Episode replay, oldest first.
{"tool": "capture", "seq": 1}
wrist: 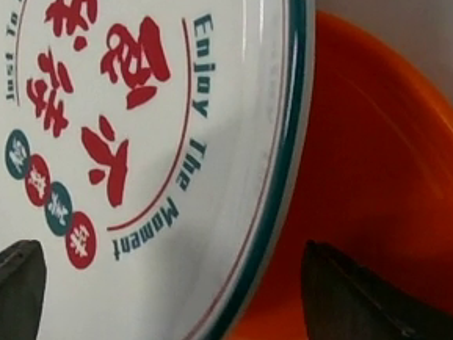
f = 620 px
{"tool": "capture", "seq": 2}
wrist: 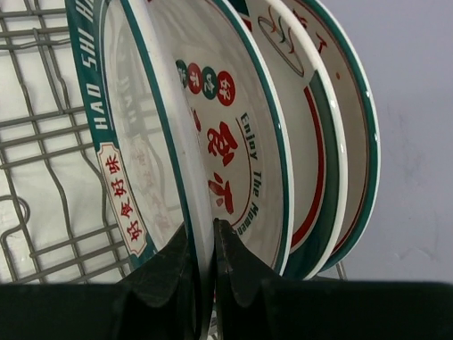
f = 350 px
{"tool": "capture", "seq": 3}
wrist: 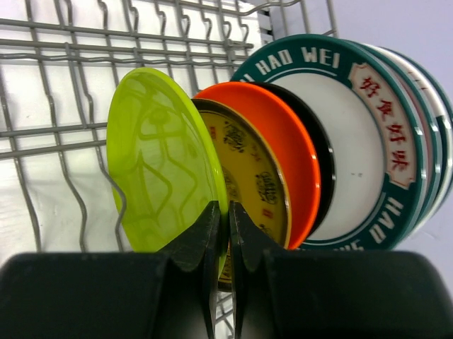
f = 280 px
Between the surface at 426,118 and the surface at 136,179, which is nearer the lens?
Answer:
surface at 426,118
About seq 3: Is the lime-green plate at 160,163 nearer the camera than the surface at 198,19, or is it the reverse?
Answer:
lime-green plate at 160,163
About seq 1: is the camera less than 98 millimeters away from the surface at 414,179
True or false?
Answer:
False.
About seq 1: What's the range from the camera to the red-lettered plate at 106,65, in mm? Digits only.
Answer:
181
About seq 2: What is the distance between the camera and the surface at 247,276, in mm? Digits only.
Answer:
84
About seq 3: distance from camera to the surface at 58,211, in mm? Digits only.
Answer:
218
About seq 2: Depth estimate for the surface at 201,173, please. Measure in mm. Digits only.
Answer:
105
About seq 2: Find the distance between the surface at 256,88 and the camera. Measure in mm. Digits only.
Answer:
150
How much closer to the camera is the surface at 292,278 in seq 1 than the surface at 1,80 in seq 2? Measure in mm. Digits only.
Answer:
100
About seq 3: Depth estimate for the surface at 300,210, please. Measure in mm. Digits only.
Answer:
191
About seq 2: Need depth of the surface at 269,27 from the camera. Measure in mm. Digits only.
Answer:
171
